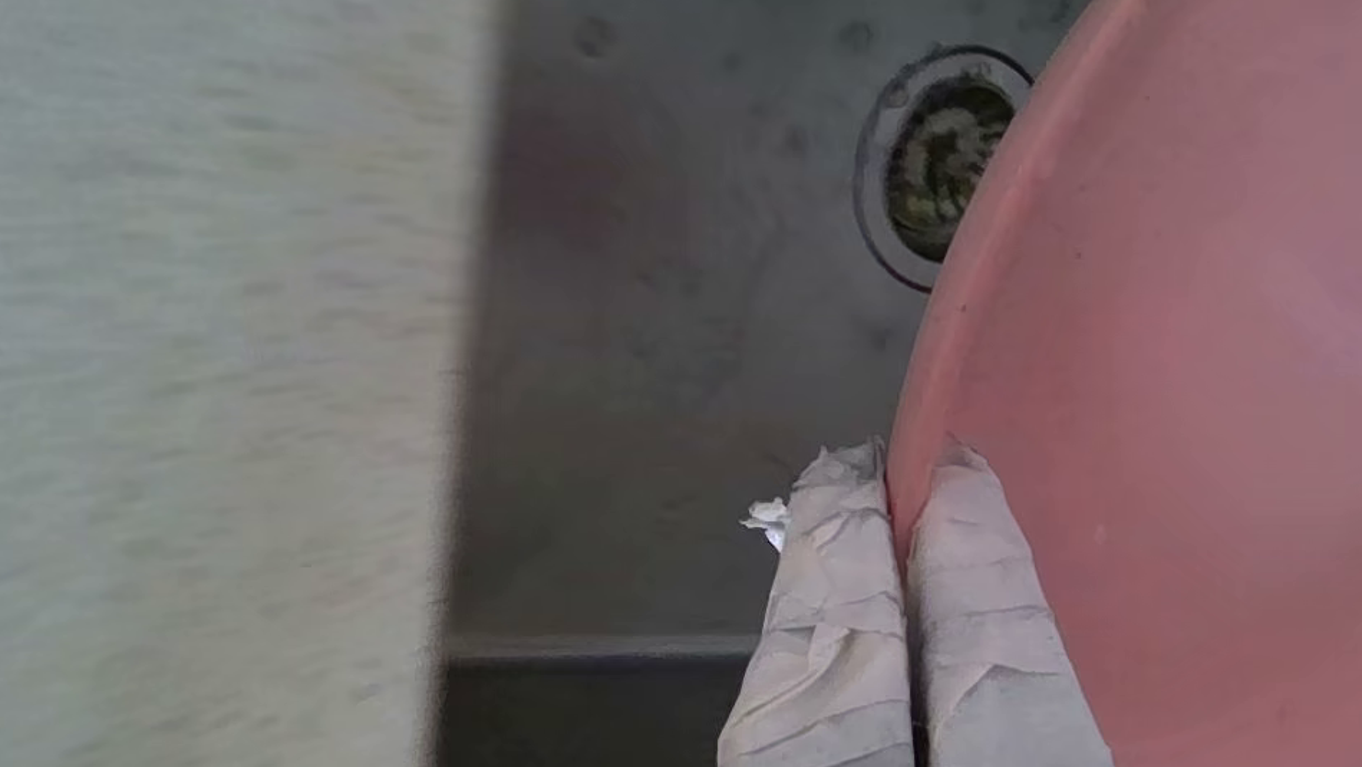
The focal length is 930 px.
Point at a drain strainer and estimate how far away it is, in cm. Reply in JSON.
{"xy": [949, 102], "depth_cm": 46.2}
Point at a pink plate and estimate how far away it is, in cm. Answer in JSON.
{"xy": [1313, 354], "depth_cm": 17.7}
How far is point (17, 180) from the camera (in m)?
0.151
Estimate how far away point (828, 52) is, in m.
0.427
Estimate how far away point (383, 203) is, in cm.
18.0
